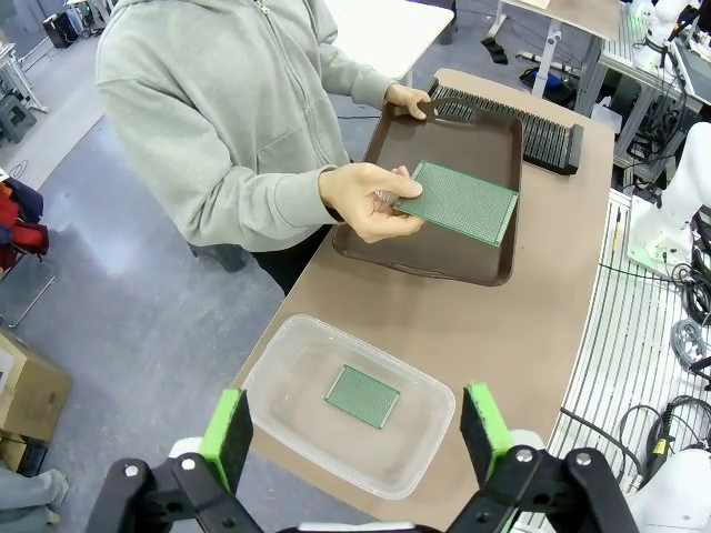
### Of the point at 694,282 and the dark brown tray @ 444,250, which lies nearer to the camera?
The dark brown tray @ 444,250.

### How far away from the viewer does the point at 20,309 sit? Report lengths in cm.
Around 185.8 cm.

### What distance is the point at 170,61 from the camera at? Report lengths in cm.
Around 46.4 cm.

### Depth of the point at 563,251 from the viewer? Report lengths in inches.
Around 32.5 in.

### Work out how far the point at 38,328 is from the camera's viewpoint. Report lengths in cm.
Around 179.3 cm.

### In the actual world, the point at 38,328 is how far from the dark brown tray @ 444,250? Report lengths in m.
Around 2.343 m.

